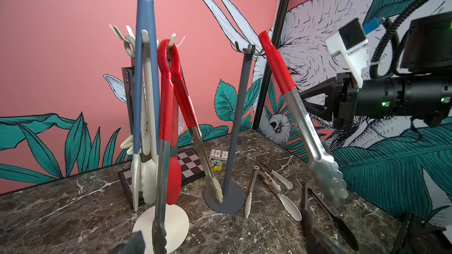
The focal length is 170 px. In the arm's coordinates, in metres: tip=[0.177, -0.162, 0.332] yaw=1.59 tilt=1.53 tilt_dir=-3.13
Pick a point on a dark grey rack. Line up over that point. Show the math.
Dark grey rack: pixel (237, 115)
Going straight down, the gripper lands: below the picture
Gap right in the picture ~ 0.043 m
Gap up in the picture ~ 0.330 m
Picture right, in the arm's axes = (cos(yaw), sin(yaw)) = (cos(1.59), sin(1.59)) = (-0.019, 1.000)
Picture up, in the arm's axes = (-sin(yaw), cos(yaw)) = (-1.000, -0.019)
Move = gap right * picture right + gap up * picture up = 0.043 * (-0.019, 1.000) + 0.330 * (-1.000, -0.019) = (-0.331, 0.037) m
New position = tip + move = (0.177, -0.162) + (-0.331, 0.037) = (-0.154, -0.125) m
Distance to move = sqrt((-0.331)**2 + 0.037**2) = 0.333 m
Lined up to begin with (within 0.02 m)? 0.333 >= 0.02, so no
